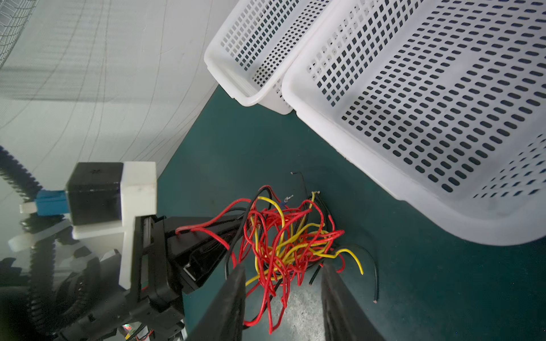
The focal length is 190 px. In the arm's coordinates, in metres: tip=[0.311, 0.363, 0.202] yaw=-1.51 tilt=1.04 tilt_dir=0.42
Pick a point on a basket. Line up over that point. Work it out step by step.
Basket: at (414, 82)
Going straight down, the gripper lands at: (357, 270)
Gap right in the image ≈ 0.119 m
Gap up in the image ≈ 0.218 m
Image right, in the arm's axes = (cos(yaw), sin(yaw)) = (cos(-1.51), sin(-1.51)) = (0.061, -0.998)
Image up, in the arm's axes = (-sin(yaw), cos(yaw)) = (0.998, 0.061)
Move = gap right × image right + gap up × image up = 0.119 × (0.061, -0.998) + 0.218 × (0.998, 0.061) = (0.225, -0.105) m
New position = tip + move = (0.311, 0.363) + (0.225, -0.105) = (0.536, 0.258) m
Length of the move = √(0.225² + (-0.105)²) = 0.248 m
Lined up to begin with (within 0.02 m)? 0.248 ≥ 0.02, so no
